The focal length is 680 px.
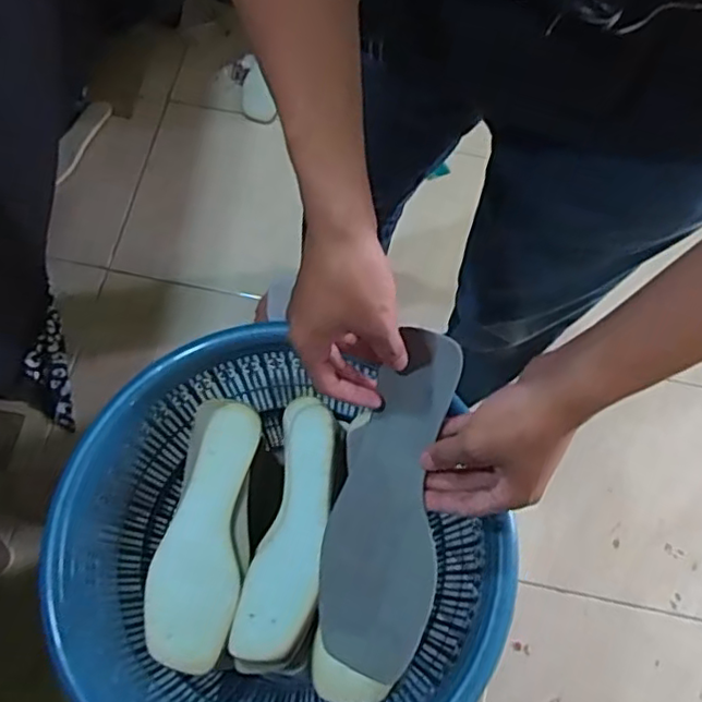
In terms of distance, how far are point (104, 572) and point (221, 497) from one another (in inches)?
4.94

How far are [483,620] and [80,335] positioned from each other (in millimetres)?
977

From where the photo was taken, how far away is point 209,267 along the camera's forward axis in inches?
52.40

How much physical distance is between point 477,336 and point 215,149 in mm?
858

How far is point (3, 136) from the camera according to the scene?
96.6cm

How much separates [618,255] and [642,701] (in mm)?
849

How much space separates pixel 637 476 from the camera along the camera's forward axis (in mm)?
1185

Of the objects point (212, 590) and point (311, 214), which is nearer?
point (311, 214)

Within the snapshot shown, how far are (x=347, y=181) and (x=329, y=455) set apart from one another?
33.0 cm

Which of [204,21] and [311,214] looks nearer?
[311,214]

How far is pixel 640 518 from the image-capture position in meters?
1.165

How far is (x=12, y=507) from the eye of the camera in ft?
3.818

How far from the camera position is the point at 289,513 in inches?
25.68

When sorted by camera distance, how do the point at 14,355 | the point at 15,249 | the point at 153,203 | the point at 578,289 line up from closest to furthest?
1. the point at 578,289
2. the point at 15,249
3. the point at 14,355
4. the point at 153,203

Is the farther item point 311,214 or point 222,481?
point 222,481

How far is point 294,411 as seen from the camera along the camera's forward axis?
0.689 meters

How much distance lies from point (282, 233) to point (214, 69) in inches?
15.92

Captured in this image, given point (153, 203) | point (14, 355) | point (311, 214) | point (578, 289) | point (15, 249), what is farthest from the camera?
point (153, 203)

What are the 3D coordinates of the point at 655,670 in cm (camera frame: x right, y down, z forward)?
(48.8, 51.3, 108.2)

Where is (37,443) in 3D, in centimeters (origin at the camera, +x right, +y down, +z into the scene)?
(-55.9, 16.4, 120.3)

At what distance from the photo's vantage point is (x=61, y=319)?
4.141 ft

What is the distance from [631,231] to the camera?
51.3 centimetres

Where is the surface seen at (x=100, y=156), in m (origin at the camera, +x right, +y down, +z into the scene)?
(-0.518, -0.403, 1.397)
